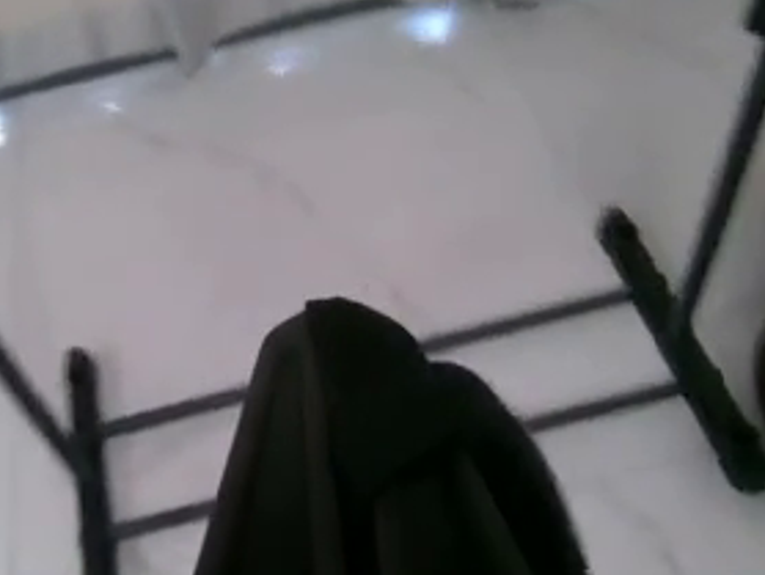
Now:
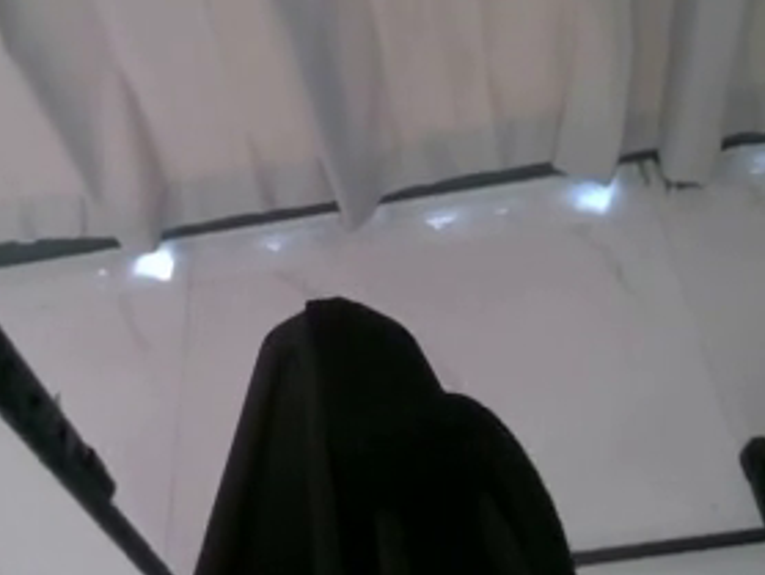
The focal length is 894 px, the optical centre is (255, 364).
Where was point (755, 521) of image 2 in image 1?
[615, 283]
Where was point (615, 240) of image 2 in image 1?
[454, 61]
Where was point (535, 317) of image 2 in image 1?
[383, 136]
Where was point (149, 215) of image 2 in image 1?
out of view
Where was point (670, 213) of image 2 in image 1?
[505, 32]
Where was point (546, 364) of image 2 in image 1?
[398, 175]
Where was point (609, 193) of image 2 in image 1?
[446, 19]
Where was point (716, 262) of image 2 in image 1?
[553, 71]
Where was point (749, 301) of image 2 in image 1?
[588, 100]
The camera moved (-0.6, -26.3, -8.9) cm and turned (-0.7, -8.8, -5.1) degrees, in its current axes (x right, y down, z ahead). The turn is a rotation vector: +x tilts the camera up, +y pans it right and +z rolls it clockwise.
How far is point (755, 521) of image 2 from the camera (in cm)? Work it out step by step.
Match in image 1: (615, 283)
Lens distortion: small
With the camera's turn undone = (615, 283) rotated by (0.7, 8.8, 5.1) degrees = (794, 306)
Disparity in y = 306 - 521 = -215 px
Pixels from centre = 306 - 364 = -58 px
Depth = (focal length × move down - pixels from centre × move ahead) / disparity = (894 × (-26.3) - (-58) × (-8.9)) / (-215) = (-23512.2 - 516.2) / (-215) = -24028.4 / (-215) = 111.8 cm
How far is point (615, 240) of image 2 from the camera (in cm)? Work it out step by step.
Match in image 1: (454, 61)
Lens distortion: small
With the camera's turn undone = (454, 61) rotated by (0.7, 8.8, 5.1) degrees = (634, 59)
Disparity in y = 59 - 240 = -181 px
Pixels from centre = 59 - 364 = -305 px
Depth = (focal length × move down - pixels from centre × move ahead) / disparity = (894 × (-26.3) - (-305) × (-8.9)) / (-181) = (-23512.2 - 2714.5) / (-181) = -26226.7 / (-181) = 144.9 cm
